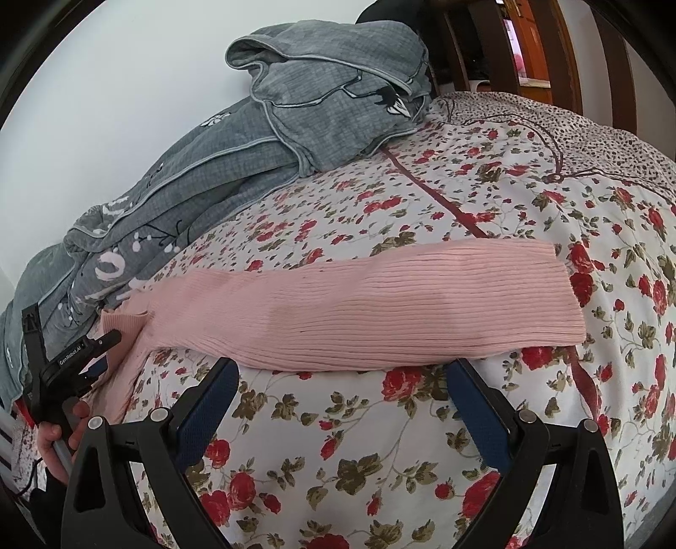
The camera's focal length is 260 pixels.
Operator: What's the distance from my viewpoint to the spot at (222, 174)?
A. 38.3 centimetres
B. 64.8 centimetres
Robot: A
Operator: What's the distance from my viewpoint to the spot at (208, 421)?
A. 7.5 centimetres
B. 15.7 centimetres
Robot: A
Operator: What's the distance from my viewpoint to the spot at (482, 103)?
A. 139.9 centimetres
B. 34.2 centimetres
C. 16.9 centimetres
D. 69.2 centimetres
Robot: B
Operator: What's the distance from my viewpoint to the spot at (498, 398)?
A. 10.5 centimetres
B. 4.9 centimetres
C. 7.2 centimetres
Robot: C
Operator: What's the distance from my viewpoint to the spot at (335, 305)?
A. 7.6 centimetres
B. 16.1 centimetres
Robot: B
